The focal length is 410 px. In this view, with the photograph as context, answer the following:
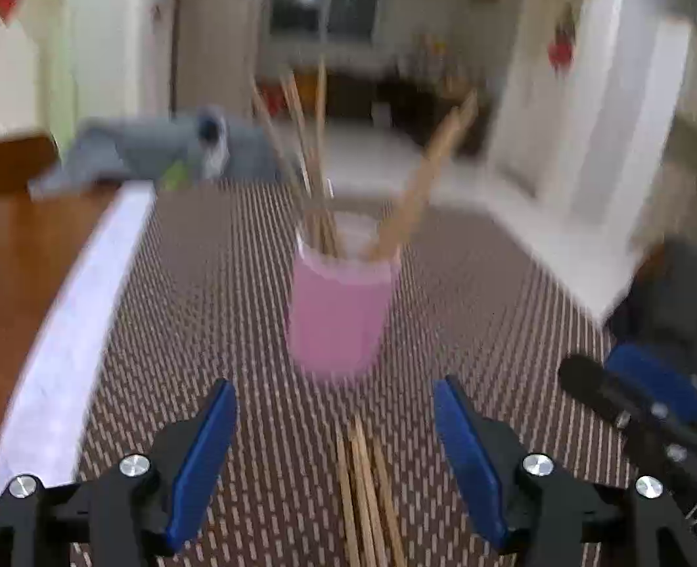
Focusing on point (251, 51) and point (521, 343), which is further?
point (251, 51)

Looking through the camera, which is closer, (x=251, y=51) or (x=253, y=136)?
(x=253, y=136)

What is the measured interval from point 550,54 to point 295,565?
4.02 metres

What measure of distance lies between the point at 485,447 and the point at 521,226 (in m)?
2.83

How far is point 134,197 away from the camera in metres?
0.55

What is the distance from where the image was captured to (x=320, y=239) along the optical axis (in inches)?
11.83

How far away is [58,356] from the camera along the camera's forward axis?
0.921ft

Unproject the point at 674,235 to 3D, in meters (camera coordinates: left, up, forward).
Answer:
(-0.667, 0.095, 0.624)

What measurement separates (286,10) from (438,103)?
83.28 inches

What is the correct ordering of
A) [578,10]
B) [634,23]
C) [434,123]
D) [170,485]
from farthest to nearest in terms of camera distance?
[434,123]
[578,10]
[634,23]
[170,485]

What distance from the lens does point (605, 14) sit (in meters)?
2.03

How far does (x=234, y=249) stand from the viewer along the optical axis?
0.47 meters

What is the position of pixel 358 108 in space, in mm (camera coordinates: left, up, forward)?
(-124, 1987, 4323)

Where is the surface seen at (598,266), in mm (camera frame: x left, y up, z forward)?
(-1680, 110, 2343)

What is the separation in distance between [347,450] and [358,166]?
3.06m

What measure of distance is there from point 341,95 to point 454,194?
209.0 cm

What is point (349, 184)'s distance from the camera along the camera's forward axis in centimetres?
278.5

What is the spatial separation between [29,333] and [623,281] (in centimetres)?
286.7

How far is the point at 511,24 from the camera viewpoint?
10.146ft

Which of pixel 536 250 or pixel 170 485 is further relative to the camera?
pixel 536 250

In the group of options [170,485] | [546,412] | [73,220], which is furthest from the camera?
[73,220]

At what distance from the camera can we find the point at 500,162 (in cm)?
370.6

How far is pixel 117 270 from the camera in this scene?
0.40 meters
